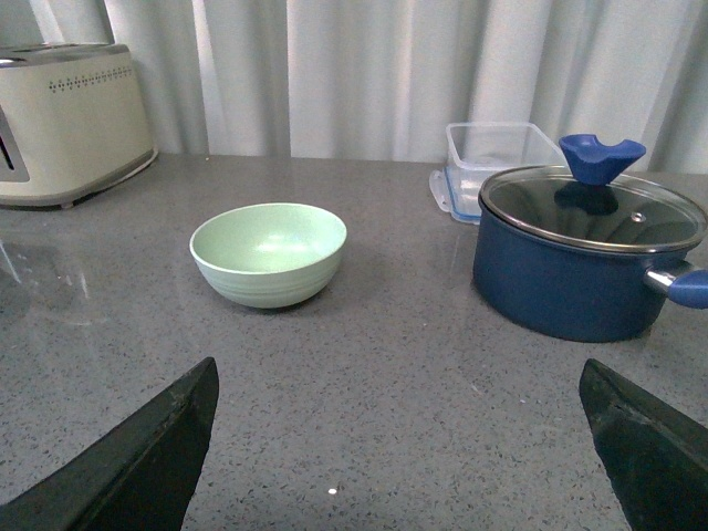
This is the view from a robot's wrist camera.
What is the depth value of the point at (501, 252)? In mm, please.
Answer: Looks like 350 mm.
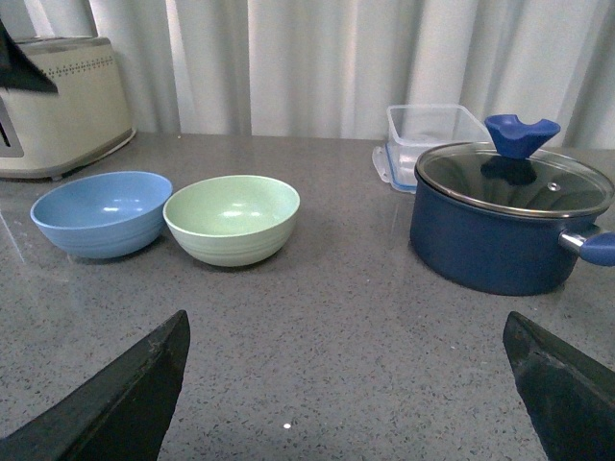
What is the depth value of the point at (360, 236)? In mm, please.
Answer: Looks like 432 mm.
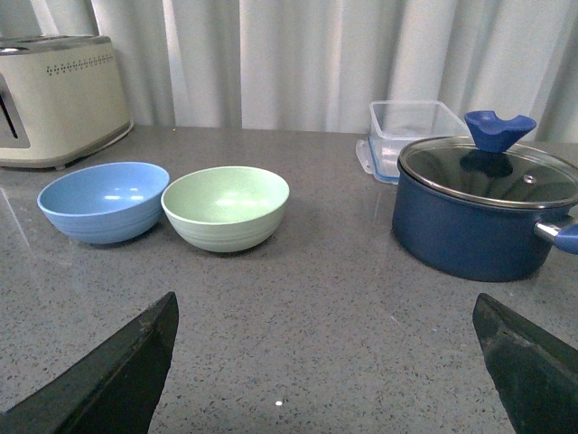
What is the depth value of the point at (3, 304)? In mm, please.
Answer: Looks like 316 mm.
